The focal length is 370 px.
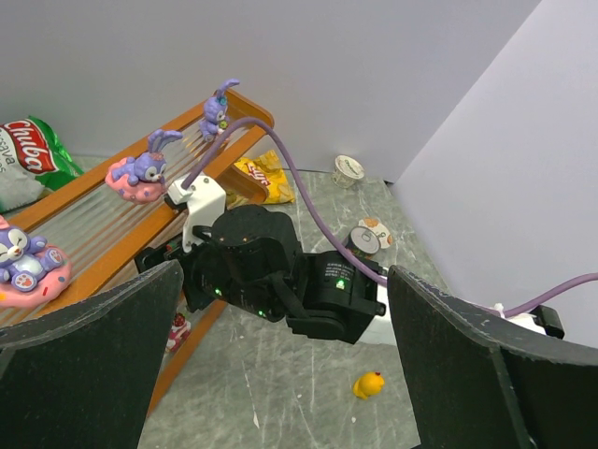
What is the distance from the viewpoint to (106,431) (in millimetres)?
93

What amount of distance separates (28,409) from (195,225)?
0.328 m

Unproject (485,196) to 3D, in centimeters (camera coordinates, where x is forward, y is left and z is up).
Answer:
(92.8, -47.9, 7.7)

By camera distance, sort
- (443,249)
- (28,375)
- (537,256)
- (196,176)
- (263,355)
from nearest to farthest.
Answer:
1. (28,375)
2. (196,176)
3. (263,355)
4. (537,256)
5. (443,249)

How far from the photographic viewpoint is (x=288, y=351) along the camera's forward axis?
676 millimetres

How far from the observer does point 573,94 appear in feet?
2.475

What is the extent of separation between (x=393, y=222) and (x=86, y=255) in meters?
0.866

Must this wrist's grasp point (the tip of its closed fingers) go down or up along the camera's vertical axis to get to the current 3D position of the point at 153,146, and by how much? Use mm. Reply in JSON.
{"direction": "up", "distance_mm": 97}

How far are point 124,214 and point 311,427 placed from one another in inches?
18.03

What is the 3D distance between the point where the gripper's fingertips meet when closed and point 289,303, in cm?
19.4

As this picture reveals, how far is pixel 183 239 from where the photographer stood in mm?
389

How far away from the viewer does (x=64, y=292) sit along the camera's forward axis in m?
0.306

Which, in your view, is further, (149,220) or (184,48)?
(184,48)

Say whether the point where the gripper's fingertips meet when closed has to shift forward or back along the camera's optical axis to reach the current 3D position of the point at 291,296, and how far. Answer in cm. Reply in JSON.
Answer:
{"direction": "forward", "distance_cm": 18.6}

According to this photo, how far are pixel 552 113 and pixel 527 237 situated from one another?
0.906ft

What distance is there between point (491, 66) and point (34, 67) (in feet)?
3.237

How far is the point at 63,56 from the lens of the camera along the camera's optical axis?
0.618m

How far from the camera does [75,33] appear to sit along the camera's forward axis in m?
0.595

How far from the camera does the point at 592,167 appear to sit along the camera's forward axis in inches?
28.60

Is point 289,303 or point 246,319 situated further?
point 246,319

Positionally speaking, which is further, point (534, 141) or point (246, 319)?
point (534, 141)

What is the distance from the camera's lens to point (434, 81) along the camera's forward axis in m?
0.911

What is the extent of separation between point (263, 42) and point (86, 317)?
0.730m

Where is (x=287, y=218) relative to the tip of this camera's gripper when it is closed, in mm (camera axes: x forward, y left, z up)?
(181, 4, 25)

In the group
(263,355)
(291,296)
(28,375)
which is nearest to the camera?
(28,375)

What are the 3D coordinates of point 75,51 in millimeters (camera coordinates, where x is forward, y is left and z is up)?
(617, 380, 298)

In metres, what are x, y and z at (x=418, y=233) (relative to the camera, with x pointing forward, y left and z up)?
(1.122, -0.369, -0.020)
